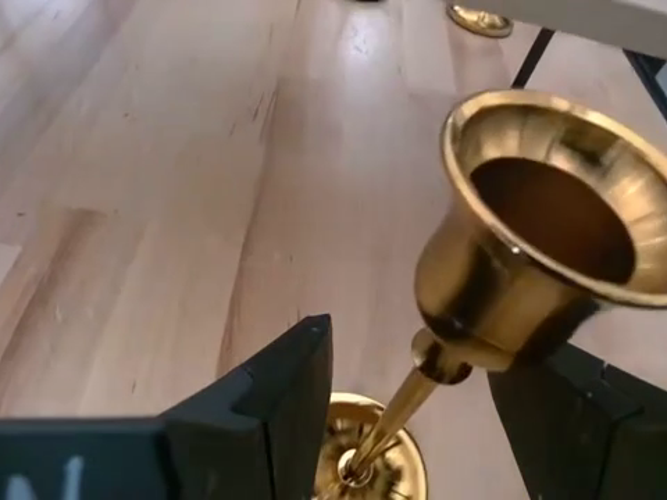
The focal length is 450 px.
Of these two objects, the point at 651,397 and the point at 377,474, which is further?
the point at 377,474

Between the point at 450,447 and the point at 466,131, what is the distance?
16.7cm

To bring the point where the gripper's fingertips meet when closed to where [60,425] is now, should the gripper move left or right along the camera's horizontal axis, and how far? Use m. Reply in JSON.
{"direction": "left", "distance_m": 0.041}

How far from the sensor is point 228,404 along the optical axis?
0.207ft

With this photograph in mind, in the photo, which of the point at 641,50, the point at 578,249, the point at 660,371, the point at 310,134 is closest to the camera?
the point at 578,249

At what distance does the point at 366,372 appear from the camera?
0.649 ft

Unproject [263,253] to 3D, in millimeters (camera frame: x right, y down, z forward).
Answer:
(-34, 2, 226)

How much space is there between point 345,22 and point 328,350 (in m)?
0.344

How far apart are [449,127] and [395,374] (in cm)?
16.6

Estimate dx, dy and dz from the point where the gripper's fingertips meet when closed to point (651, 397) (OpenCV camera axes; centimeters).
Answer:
(2.6, 0.1, -4.8)

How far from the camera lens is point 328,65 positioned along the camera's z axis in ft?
1.084

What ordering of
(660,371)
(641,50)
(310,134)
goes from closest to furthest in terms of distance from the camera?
(641,50) < (660,371) < (310,134)

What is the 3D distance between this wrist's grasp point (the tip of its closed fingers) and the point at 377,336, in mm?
103

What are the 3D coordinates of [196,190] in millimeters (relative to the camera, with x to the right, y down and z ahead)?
(-71, -31, 243)

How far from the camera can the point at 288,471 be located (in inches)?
2.73

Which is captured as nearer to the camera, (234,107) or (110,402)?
(110,402)

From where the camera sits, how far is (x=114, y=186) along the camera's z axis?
0.776 feet

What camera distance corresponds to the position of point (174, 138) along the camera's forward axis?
263 millimetres

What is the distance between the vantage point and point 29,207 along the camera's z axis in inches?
8.73

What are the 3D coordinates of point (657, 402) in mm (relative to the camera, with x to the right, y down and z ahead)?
(46, 21, 59)

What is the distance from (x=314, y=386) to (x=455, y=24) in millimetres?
412

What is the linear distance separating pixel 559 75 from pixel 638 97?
8.0 cm

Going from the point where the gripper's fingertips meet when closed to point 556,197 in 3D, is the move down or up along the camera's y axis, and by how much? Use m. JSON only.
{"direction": "up", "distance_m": 0.027}

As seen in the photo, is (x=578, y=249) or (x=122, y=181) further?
(x=122, y=181)

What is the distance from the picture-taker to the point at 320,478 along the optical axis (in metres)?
0.163

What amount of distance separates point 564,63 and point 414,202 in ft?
0.853

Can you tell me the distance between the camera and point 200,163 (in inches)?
10.04
